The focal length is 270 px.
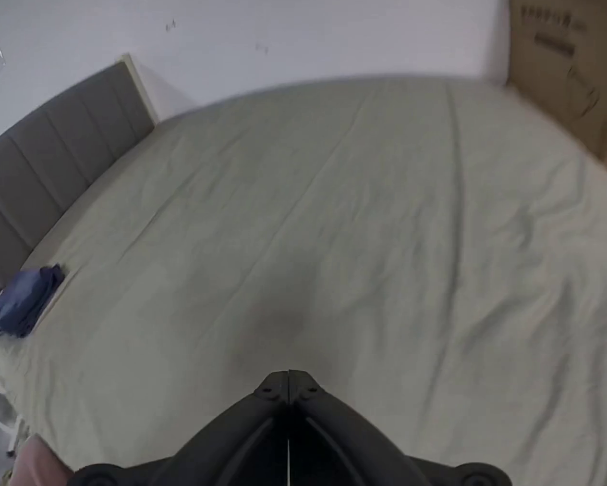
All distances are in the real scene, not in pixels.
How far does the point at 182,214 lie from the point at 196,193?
61mm

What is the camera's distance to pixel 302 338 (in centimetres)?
24.9

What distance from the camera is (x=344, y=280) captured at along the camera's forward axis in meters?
0.287

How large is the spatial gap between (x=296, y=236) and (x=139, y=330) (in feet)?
0.766

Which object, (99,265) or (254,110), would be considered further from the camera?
(254,110)

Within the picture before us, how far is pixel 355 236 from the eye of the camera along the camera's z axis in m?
0.329

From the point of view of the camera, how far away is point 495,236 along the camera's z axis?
28.9 cm

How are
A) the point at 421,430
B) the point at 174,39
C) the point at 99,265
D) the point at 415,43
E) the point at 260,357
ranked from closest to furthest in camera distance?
the point at 421,430, the point at 260,357, the point at 99,265, the point at 415,43, the point at 174,39

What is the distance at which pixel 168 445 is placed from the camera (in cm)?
18.5

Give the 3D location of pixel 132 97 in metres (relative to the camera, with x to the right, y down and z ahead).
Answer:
(-0.724, -0.648, 0.924)

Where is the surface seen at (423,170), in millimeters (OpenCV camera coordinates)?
(192, -117, 403)

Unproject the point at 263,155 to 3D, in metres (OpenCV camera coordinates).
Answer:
(-0.080, -0.178, 0.534)

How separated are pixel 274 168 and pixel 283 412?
0.457 metres

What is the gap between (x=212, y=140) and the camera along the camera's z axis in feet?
2.246

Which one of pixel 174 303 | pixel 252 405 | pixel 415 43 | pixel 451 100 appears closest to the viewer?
pixel 252 405

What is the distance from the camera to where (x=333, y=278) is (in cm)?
29.2

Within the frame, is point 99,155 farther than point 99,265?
Yes

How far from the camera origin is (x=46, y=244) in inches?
21.25

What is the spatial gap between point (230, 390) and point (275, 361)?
0.051 meters

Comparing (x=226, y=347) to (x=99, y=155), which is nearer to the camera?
(x=226, y=347)

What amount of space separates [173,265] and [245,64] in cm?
92.4

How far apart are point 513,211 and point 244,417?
40.7 centimetres

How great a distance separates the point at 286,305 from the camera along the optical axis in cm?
27.9
